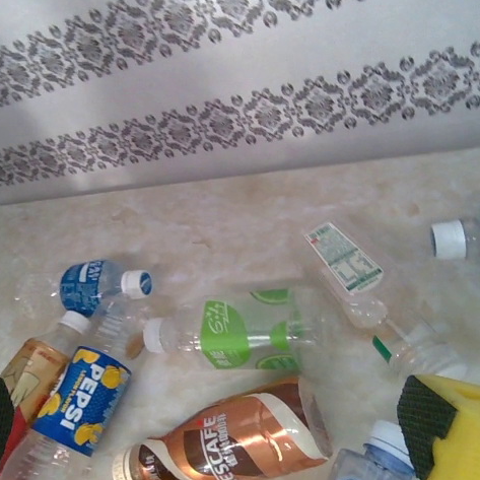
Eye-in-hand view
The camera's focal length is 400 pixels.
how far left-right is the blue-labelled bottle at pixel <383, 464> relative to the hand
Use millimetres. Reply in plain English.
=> Roughly 107 mm to the right for the blue-labelled bottle at pixel <383, 464>.
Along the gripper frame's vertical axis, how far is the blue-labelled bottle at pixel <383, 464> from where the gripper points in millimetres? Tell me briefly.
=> Should be 150 mm down.
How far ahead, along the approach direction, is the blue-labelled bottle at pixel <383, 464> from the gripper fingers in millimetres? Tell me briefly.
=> The blue-labelled bottle at pixel <383, 464>: 87 mm.
